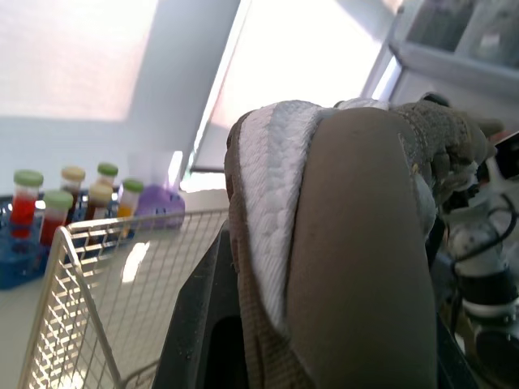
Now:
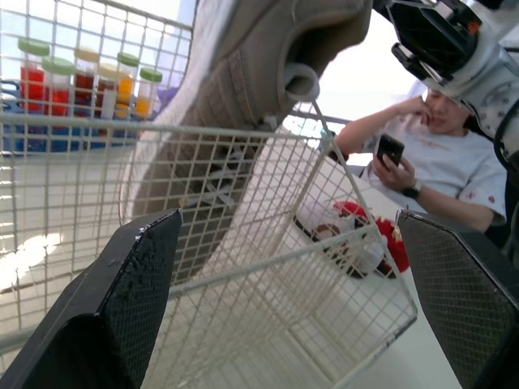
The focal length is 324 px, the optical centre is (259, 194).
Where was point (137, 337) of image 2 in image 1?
on the gripper
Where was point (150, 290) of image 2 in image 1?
on the gripper
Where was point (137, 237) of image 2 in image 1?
on the gripper
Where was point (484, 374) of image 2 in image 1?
on the gripper
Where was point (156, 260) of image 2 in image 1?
on the gripper
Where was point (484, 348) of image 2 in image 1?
on the gripper
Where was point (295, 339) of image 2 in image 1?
out of view
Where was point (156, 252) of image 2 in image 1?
on the gripper
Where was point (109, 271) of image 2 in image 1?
on the gripper
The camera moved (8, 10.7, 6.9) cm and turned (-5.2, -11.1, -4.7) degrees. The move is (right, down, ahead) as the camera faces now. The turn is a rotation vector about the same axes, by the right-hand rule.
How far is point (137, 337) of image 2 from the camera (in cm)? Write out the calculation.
Same point in image 1: it moves with the camera, so can't triangulate
Estimated depth ≈ 6.8 cm
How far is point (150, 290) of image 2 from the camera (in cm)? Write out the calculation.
Same point in image 1: it moves with the camera, so can't triangulate
Estimated depth ≈ 7.4 cm
